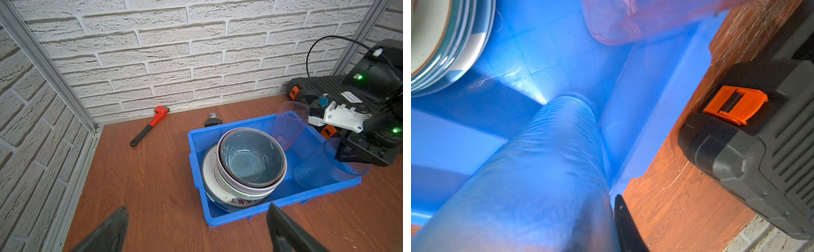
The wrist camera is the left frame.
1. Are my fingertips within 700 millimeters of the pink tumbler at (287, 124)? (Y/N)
Y
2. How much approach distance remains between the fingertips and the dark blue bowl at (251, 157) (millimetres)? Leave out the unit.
246
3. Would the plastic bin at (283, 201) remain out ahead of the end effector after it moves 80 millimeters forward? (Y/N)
Y
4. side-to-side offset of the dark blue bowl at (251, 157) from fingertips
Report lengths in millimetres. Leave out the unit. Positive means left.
-146
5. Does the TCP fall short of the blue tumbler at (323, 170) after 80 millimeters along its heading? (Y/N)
Y
